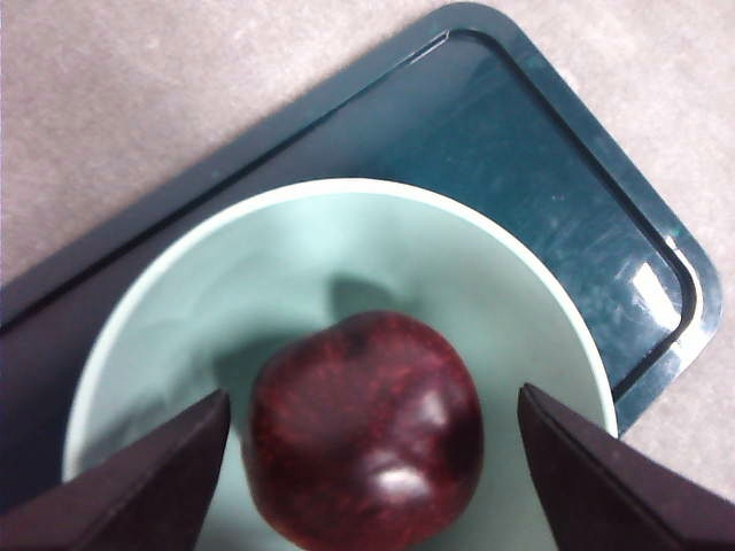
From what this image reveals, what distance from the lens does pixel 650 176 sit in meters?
0.212

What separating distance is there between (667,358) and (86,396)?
18.5 centimetres

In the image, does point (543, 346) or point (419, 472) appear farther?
point (543, 346)

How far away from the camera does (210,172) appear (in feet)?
0.576

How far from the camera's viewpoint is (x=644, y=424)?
19.1cm

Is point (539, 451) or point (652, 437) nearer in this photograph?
point (539, 451)

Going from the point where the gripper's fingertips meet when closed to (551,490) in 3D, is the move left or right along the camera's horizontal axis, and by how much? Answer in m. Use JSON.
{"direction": "right", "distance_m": 0.034}

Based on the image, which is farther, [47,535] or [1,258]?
[1,258]

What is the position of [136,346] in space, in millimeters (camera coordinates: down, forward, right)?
(16, 116, -53)

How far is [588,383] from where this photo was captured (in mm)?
129

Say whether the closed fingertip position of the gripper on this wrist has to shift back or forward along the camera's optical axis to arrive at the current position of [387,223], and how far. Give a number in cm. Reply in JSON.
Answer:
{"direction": "forward", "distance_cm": 1.8}

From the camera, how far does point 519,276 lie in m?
0.133

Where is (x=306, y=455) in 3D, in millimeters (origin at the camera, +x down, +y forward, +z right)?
(37, 109, -15)

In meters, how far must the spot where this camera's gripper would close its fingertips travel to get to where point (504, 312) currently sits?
0.044

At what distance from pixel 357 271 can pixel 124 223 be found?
2.98 inches

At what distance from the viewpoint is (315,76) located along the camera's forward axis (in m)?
0.194

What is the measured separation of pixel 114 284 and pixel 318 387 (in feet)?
0.286

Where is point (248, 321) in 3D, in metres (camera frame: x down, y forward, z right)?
(0.014, 0.157, -0.038)

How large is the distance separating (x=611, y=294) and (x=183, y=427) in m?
0.157

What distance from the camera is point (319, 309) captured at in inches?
6.63

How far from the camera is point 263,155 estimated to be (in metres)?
0.180

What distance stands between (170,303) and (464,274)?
0.077 m

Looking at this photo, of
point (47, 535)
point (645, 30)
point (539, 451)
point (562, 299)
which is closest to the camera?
point (47, 535)

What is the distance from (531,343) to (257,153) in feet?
0.360

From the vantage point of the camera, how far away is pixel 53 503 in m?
0.077

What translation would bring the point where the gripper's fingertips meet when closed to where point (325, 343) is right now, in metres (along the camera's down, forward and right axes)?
(-0.013, 0.002, -0.013)

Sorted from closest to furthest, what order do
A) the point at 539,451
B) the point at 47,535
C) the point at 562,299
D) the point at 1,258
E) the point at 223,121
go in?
the point at 47,535, the point at 539,451, the point at 562,299, the point at 1,258, the point at 223,121
